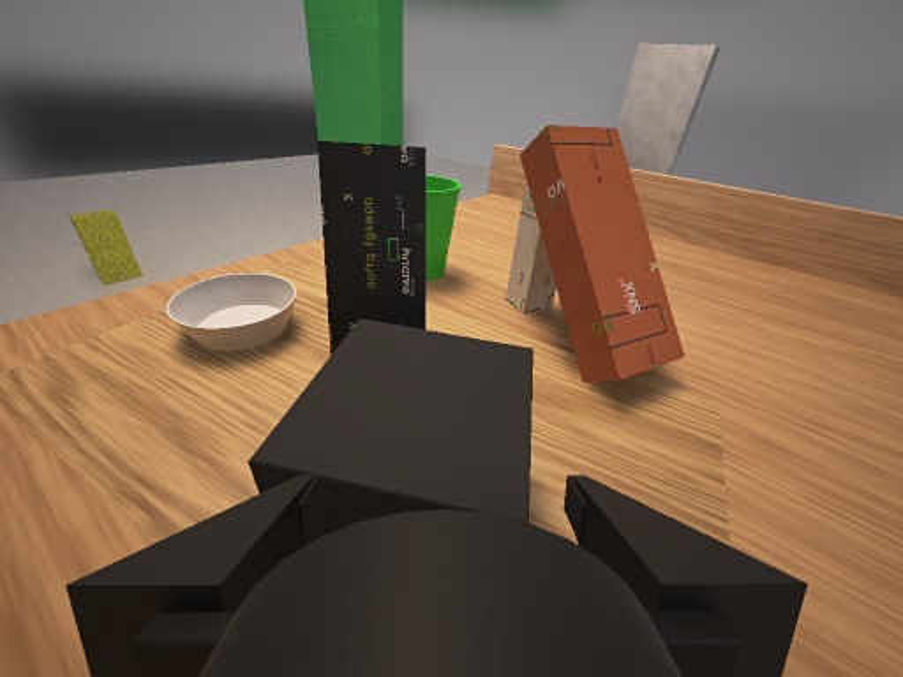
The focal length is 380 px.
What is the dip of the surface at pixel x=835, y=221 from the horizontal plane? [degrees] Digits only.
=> 90
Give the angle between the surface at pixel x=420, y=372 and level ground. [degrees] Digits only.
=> 0
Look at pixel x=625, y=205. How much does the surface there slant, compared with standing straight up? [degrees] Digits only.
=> 42
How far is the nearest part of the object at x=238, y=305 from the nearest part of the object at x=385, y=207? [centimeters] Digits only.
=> 6
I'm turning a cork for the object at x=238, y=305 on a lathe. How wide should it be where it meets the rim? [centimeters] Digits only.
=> 10
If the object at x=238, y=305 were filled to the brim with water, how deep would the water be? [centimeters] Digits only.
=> 3
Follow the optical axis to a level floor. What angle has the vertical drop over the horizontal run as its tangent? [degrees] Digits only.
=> 34
